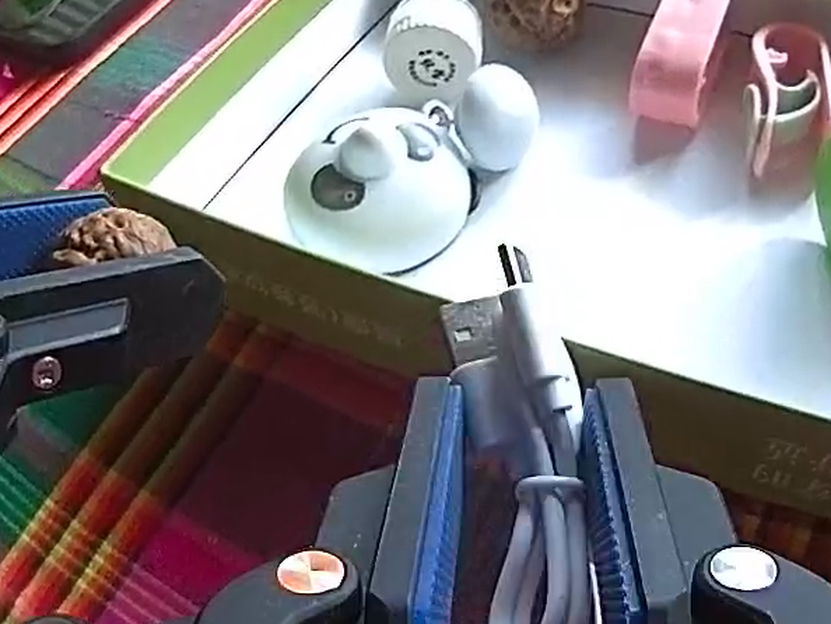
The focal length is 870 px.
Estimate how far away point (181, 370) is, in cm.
18.6
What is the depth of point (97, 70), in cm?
27.8
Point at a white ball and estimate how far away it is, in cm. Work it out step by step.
Pixel: (500, 112)
Opposite edges: (474, 161), (519, 72)
Apparent span = sqrt((519 - 474)^2 + (161 - 72)^2) = 100 px
Physical span ≈ 2.4 cm
Distance from the camera = focal length * physical span / apparent span = 870 * 2.4 / 100 = 20.9 cm
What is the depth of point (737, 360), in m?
0.175
